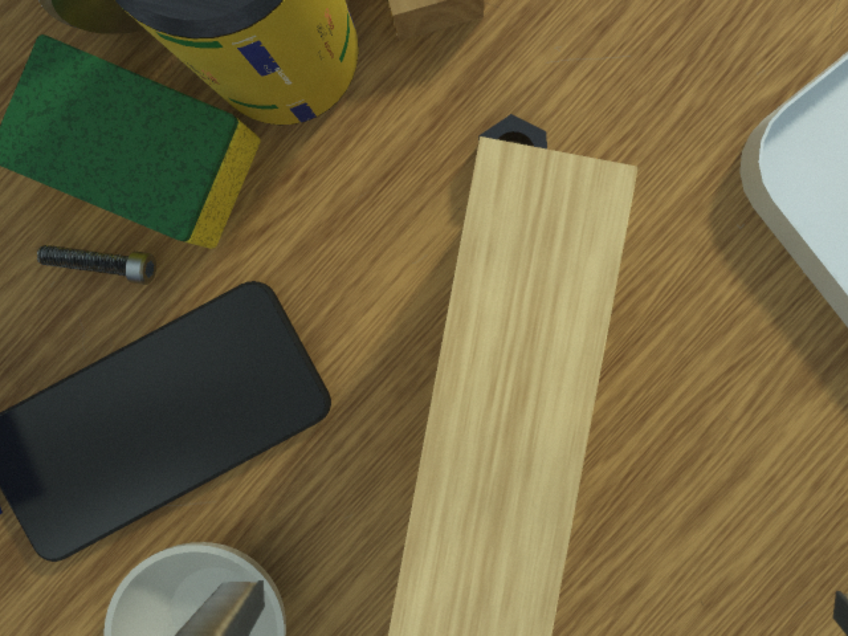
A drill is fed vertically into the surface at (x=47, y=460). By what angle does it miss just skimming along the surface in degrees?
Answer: 90°
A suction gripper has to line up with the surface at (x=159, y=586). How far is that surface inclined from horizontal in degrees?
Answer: 43°
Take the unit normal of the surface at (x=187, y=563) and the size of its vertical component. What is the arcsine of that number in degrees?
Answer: 48°
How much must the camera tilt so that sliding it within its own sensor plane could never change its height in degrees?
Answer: 4°
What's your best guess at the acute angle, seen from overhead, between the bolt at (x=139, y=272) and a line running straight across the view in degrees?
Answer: 8°
